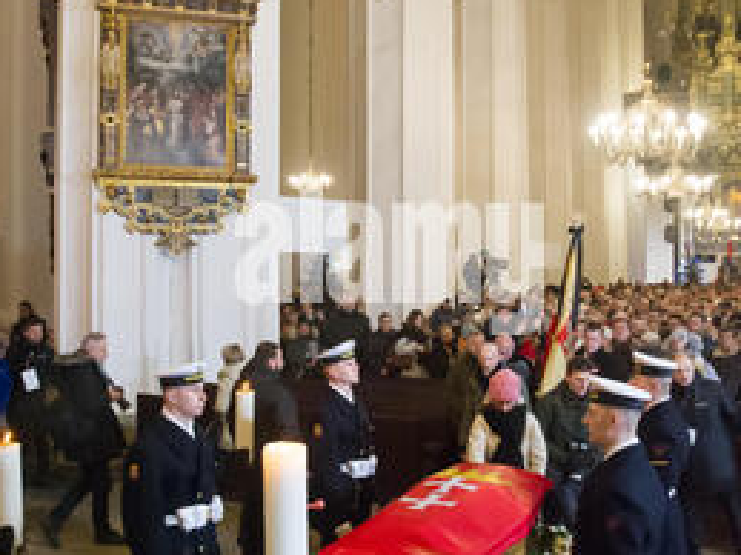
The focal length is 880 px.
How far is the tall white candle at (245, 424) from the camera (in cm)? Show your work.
Opposite edges: (248, 383), (248, 455)
Real span: about 39.6 cm
Apparent span = 455 - 383 = 72 px
Depth = focal length * real span / apparent span = 880 * 39.6 / 72 = 484.0 cm
